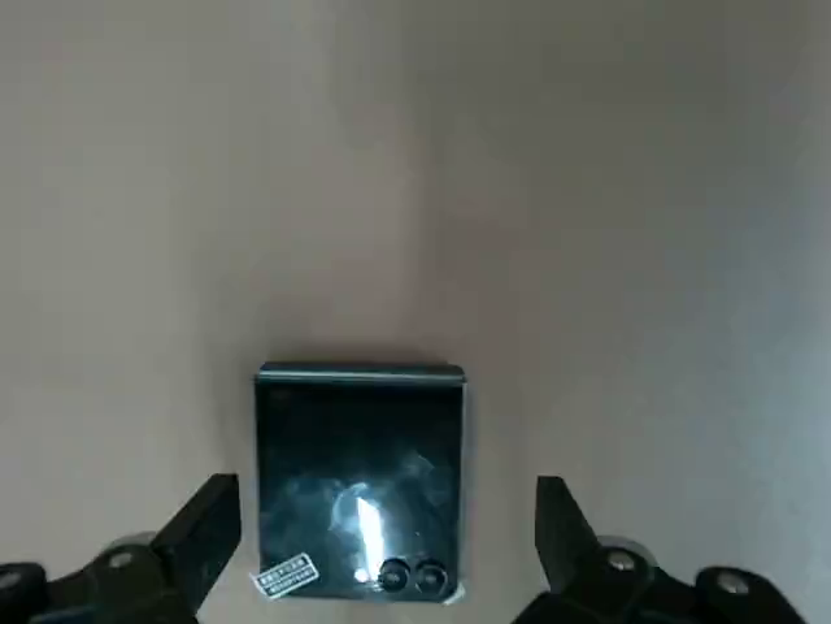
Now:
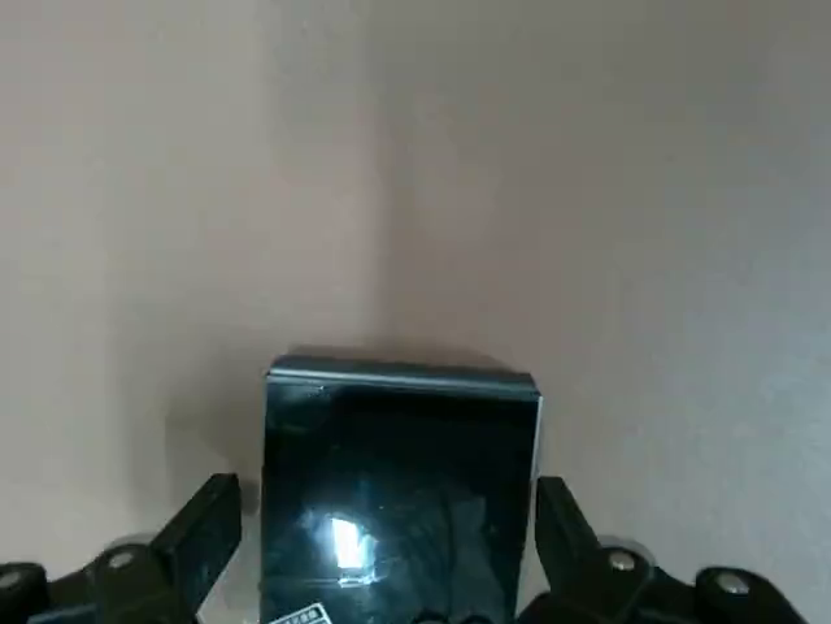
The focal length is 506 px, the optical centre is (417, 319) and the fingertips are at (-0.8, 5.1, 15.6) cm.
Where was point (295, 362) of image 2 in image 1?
[276, 365]
